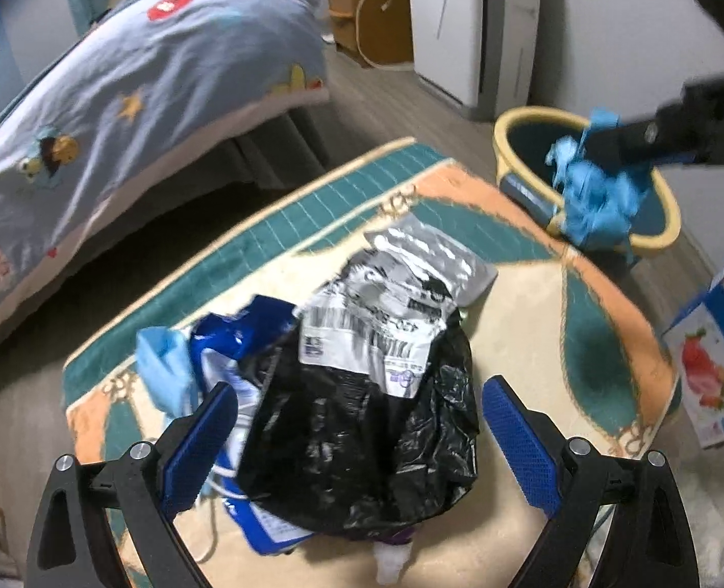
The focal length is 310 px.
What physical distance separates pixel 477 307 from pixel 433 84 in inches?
38.74

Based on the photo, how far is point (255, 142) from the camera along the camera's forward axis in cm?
42.6

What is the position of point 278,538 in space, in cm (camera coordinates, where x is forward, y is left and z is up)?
(11.7, 4.1, -12.1)

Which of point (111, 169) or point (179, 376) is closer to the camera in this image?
point (179, 376)

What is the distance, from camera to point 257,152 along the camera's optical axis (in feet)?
1.432

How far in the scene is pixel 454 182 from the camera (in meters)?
0.298

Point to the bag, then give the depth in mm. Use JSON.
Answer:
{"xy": [362, 440], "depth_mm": 119}

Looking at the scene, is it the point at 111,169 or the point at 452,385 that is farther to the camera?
the point at 111,169

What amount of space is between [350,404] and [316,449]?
0.026m

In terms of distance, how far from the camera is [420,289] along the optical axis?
15.1 cm

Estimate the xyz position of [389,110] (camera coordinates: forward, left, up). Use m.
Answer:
(0.864, -0.085, 0.573)

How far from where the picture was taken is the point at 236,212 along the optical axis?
0.665 metres

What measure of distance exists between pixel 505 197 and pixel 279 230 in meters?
0.226

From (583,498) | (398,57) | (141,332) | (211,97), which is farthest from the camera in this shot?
(398,57)

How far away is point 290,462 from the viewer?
0.116 m

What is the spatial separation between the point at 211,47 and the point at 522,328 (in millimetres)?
454

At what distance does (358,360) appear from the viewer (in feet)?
0.428

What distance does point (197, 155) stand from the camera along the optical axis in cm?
37.0
